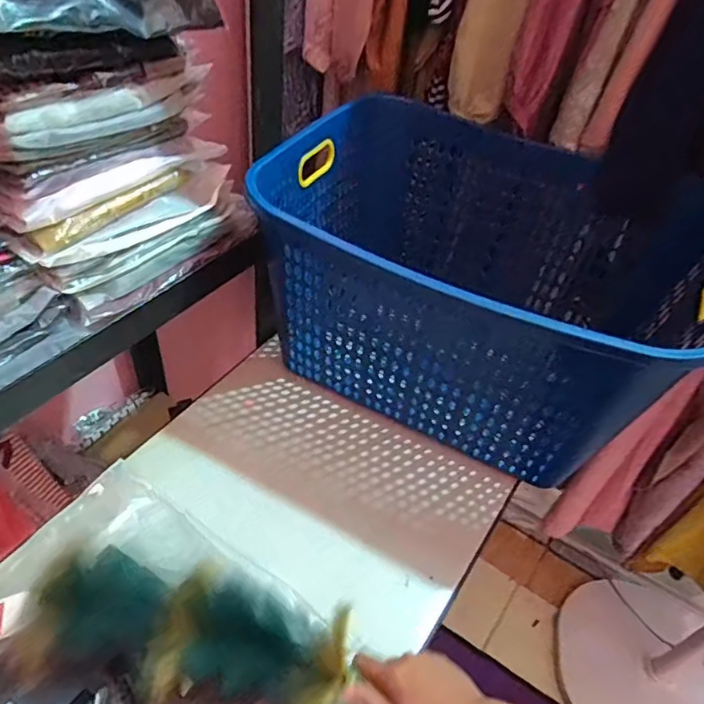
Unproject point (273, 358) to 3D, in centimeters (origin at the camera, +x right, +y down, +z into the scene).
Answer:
(-13.0, 1.3, 89.6)

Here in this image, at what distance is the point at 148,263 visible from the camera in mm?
686

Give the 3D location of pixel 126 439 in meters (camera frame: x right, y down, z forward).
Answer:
(-0.513, 0.200, 1.195)

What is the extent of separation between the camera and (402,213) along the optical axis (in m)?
0.998

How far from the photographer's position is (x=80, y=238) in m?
0.616

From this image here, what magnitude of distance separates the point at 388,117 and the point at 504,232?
26.4 centimetres

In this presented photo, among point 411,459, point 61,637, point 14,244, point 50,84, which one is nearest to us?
point 61,637

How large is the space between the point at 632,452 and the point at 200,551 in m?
0.865

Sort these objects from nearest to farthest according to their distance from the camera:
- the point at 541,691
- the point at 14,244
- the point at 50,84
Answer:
the point at 50,84, the point at 14,244, the point at 541,691

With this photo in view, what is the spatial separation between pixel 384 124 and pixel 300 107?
0.832ft

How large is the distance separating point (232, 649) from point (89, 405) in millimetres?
923

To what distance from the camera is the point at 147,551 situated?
2.038 feet

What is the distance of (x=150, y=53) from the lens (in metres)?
0.629

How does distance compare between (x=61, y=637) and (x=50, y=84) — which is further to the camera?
(x=50, y=84)

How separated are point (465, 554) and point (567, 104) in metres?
0.623

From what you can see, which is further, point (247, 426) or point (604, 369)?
point (247, 426)

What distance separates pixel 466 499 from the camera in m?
0.743

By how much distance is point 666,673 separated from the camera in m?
1.223

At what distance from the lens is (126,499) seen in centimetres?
67.0

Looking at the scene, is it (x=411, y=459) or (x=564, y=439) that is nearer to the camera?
(x=564, y=439)

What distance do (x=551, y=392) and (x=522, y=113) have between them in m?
0.439

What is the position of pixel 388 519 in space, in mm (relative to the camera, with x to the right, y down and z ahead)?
(45, 218, 704)

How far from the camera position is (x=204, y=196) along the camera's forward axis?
751mm
